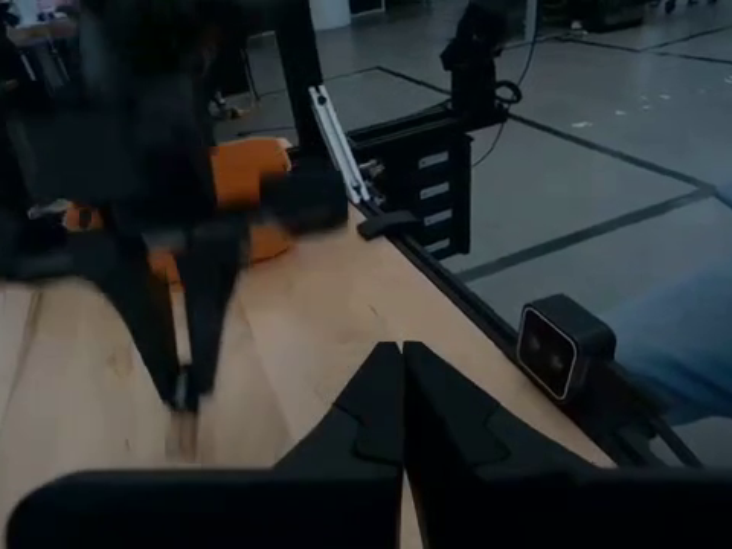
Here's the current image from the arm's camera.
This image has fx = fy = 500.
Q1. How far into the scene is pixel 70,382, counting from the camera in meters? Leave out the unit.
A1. 0.362

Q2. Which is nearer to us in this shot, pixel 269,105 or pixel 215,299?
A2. pixel 215,299

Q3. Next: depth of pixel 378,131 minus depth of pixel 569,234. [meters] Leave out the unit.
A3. -1.287

